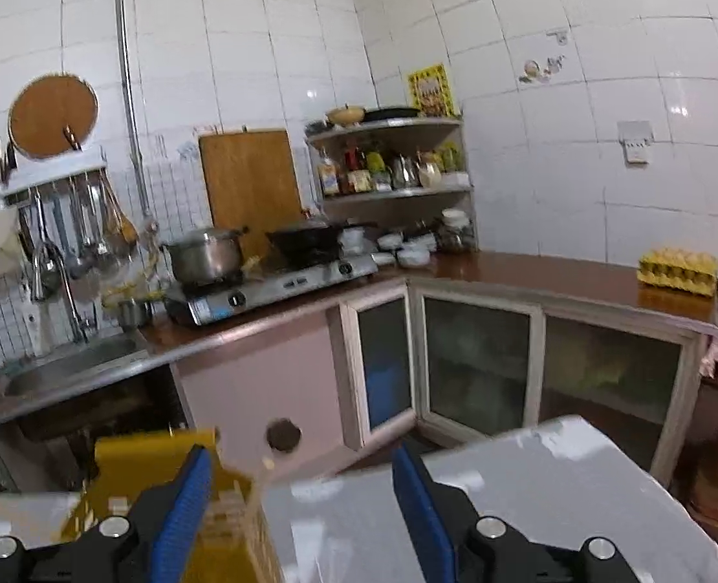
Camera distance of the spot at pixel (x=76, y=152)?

It's 117 cm away.

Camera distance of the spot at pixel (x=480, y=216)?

It's 185 cm away.

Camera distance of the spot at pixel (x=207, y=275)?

It's 122 cm away.

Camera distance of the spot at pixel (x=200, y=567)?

It's 19 cm away.

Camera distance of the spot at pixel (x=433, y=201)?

It's 201 cm away.

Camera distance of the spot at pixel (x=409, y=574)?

It's 28 cm away.

